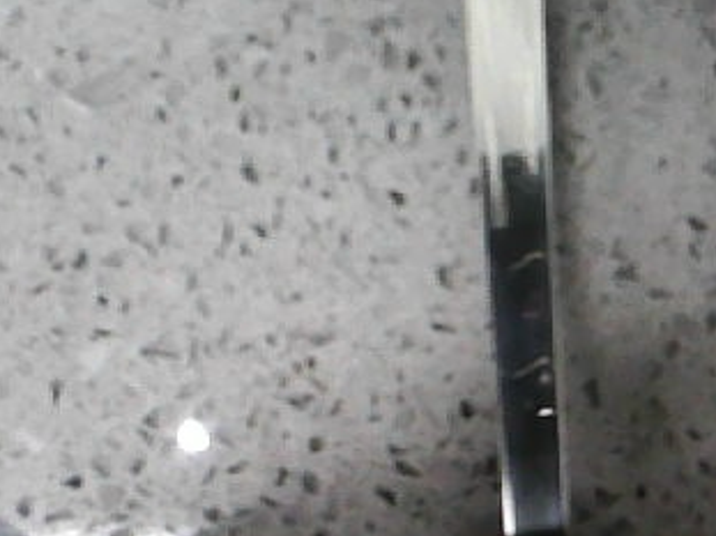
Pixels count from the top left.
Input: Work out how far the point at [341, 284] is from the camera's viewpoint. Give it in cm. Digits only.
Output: 13
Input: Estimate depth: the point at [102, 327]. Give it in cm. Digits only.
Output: 13
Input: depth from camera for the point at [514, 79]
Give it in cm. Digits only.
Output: 12
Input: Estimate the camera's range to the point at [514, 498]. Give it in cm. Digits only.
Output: 12
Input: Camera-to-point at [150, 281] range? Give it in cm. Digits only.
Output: 13
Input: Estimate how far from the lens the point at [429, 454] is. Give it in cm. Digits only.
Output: 13
